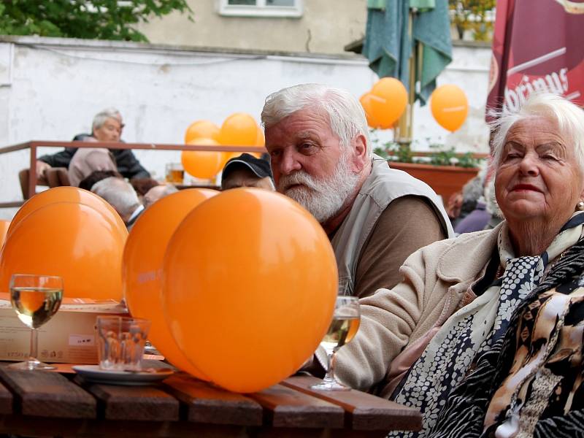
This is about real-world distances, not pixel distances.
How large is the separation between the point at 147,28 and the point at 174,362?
57.3ft

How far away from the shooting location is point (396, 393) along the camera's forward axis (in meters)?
2.82

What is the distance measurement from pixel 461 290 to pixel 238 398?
1321mm

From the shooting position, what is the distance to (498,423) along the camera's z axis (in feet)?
7.88

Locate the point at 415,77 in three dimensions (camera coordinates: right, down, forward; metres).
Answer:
(1.34, -1.53, 11.08)

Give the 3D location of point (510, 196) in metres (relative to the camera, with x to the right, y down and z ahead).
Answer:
(0.63, -0.06, 2.95)

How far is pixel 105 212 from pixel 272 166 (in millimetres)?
1257

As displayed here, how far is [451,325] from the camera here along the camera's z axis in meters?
2.85

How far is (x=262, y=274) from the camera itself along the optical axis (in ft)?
5.67

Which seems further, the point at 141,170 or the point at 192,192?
the point at 141,170

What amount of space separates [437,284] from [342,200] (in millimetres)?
730

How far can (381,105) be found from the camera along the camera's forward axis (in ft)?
32.4

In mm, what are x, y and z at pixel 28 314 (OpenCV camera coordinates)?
(-523, 190, 2035)

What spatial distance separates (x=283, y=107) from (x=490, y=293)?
3.91 ft

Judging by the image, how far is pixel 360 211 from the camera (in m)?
3.61

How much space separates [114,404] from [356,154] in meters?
2.23

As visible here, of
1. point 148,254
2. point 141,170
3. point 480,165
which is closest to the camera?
point 148,254

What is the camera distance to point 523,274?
274cm

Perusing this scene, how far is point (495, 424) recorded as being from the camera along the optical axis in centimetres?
241

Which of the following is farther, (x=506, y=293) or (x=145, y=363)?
(x=506, y=293)

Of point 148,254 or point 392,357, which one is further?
point 392,357

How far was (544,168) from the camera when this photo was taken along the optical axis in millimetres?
2926

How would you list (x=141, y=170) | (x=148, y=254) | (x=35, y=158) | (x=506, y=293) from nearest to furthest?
(x=148, y=254) < (x=506, y=293) < (x=35, y=158) < (x=141, y=170)
